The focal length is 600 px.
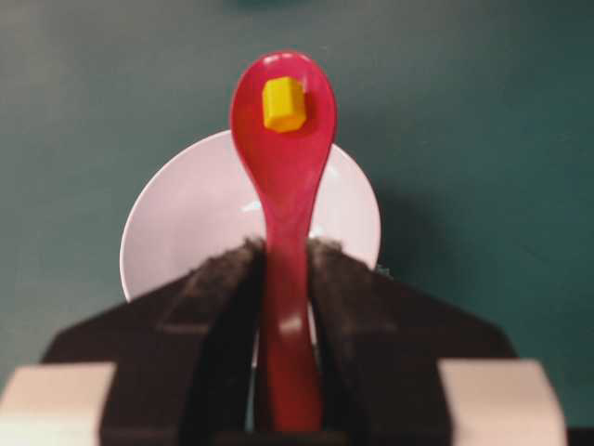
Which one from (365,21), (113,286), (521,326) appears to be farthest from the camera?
(365,21)

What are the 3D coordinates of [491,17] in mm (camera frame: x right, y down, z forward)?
(153, -166, 466)

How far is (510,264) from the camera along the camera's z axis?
373mm

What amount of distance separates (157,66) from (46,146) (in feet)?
0.367

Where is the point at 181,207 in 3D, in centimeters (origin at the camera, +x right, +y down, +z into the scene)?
(-7.3, -1.6, 39.2)

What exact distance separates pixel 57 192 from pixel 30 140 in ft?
0.210

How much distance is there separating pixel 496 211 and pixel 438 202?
0.037m

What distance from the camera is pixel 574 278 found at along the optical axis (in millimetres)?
361

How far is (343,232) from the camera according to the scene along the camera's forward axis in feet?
1.233

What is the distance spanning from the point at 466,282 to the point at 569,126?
13.4 cm

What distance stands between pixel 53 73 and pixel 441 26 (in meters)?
0.331

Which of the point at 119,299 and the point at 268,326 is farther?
the point at 119,299

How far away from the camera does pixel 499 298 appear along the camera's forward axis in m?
0.365

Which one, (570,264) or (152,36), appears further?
(152,36)

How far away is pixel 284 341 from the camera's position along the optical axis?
0.151 meters

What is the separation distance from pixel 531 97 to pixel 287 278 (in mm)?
334

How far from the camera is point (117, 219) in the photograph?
17.41 inches

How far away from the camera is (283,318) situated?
15.4 centimetres

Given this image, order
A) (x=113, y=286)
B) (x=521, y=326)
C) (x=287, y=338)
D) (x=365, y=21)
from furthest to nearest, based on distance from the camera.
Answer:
(x=365, y=21) → (x=113, y=286) → (x=521, y=326) → (x=287, y=338)

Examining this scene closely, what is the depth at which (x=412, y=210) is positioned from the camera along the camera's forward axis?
40.2 centimetres

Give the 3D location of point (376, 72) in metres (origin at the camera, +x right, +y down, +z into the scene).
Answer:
(0.064, -0.122, 0.461)

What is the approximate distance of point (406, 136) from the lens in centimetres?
43.0

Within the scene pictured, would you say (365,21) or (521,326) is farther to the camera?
(365,21)
